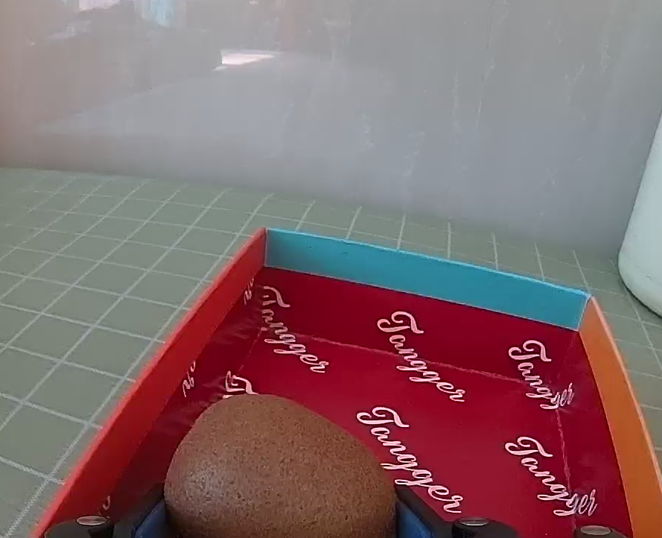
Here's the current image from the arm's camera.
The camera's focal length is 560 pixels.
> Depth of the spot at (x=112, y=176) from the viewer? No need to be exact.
0.49 m
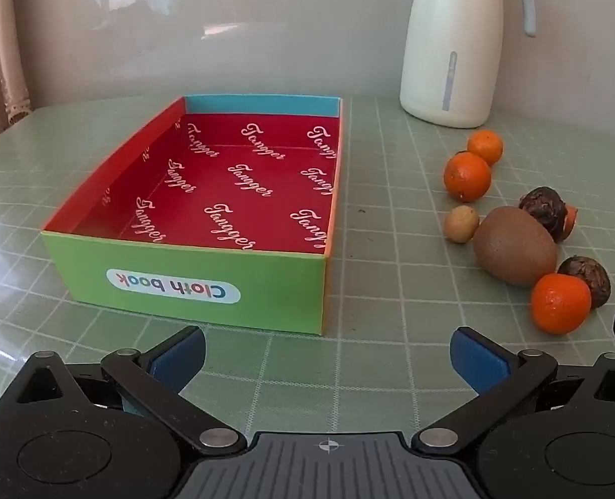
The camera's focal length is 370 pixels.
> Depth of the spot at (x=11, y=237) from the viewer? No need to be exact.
0.26 m
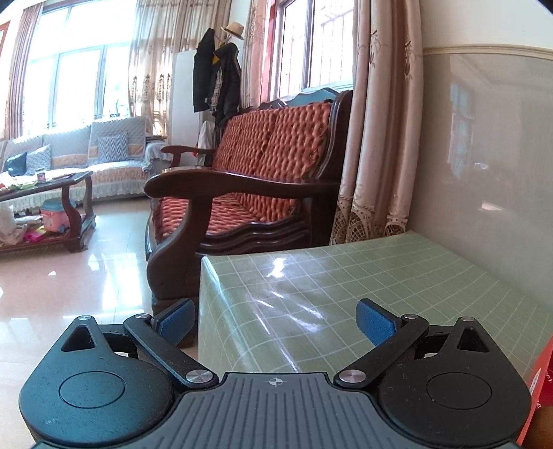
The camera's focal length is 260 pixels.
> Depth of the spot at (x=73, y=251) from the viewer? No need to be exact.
1.24 m
